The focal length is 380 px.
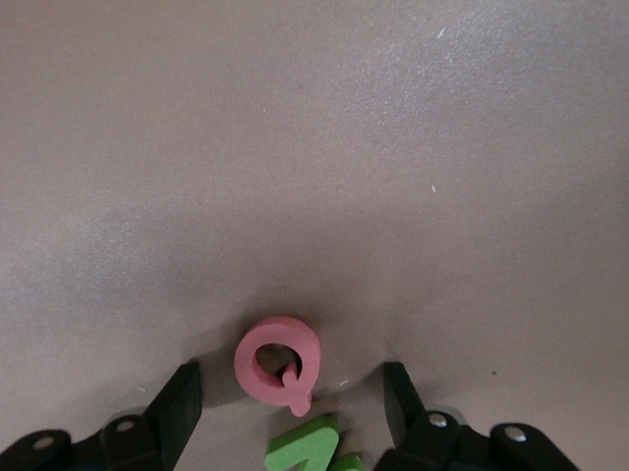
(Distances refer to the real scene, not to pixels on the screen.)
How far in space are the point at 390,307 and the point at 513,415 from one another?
6.7 cm

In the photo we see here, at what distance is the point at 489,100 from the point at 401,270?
0.07m

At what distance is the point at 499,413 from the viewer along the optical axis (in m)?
0.15

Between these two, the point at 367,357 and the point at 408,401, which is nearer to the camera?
the point at 408,401

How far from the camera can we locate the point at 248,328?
0.482 feet

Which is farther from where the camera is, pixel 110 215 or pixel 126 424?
pixel 110 215

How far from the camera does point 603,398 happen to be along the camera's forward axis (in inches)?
5.80

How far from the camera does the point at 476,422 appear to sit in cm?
15.0

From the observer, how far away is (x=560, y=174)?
0.443 ft

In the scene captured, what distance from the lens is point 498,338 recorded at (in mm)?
145

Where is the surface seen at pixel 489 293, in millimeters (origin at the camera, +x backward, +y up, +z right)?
(-142, -21, 65)

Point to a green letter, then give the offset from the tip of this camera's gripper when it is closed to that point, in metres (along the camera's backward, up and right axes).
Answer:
(307, 446), offset (0.018, -0.021, 0.007)

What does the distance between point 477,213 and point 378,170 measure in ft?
0.13

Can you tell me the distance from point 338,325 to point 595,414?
0.11 metres

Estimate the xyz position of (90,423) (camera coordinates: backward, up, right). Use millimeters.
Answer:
(-155, -77, -93)

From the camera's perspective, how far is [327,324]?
14.6cm

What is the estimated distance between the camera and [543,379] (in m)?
0.15
